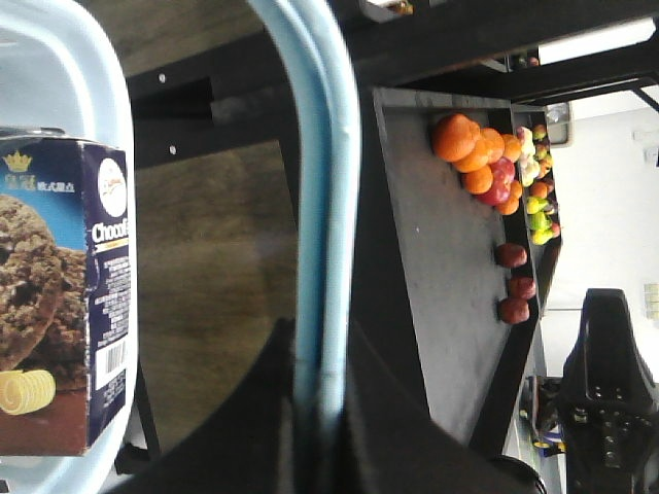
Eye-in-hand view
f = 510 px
What's the camera's distance to the spot at (419, 222), in cm?

95.9 cm

Range to the spot at (302, 398), in cm?

8.2 cm

Tell me the distance between the camera and the spot at (386, 199). Answer in cm.

72.5 cm

What's the camera's distance to the spot at (32, 356), in cm?

20.0 cm

I'm trying to tell which is farther from the camera, the spot at (305, 29) or the spot at (178, 394).

The spot at (178, 394)

At what distance from the camera does the spot at (436, 206) appear, in cm?

105.3 cm

If you stretched a string from the spot at (386, 199) straight to the spot at (419, 222), how long would it be, in cm?

25.4 cm

